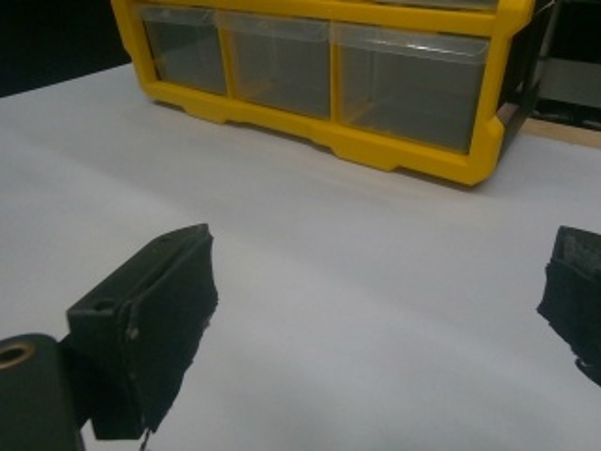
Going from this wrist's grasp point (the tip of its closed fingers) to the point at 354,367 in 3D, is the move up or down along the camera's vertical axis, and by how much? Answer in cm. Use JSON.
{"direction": "down", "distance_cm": 5.8}

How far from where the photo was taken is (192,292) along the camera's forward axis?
8.8 cm

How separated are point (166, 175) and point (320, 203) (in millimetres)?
134

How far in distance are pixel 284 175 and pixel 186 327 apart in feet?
0.826

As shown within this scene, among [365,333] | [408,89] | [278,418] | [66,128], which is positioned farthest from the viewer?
[66,128]

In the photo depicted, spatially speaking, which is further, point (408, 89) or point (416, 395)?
point (408, 89)

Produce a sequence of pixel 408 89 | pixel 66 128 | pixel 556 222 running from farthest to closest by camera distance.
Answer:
pixel 66 128 → pixel 408 89 → pixel 556 222

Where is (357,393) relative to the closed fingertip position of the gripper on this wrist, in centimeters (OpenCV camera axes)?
(0.6, 6.6, 6.2)

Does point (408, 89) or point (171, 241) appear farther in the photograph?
point (408, 89)

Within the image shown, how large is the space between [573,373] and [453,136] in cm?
17.5

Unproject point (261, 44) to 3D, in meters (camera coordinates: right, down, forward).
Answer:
(-0.032, -0.155, 0.351)

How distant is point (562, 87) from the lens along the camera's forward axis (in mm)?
1410

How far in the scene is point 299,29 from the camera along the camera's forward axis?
0.314 meters

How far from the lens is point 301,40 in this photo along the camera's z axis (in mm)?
325

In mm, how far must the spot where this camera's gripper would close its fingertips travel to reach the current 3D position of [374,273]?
125

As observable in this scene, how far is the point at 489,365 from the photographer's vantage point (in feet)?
0.583

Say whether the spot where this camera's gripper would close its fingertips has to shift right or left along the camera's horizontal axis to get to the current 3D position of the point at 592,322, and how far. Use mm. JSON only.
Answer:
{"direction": "right", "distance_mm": 35}

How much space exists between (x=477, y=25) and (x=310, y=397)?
0.228m

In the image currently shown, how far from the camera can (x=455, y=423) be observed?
0.158 meters

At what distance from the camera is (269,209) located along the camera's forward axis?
0.292 meters

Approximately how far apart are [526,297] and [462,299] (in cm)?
3.4

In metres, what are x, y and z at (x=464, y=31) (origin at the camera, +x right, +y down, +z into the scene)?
(0.101, -0.119, 0.241)

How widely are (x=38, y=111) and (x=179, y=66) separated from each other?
0.571 ft

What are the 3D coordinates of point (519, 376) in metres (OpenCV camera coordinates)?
(0.097, 0.067, 0.172)

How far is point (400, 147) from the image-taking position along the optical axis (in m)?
0.308

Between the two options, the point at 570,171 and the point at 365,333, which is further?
the point at 570,171

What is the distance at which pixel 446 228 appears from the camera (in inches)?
10.27
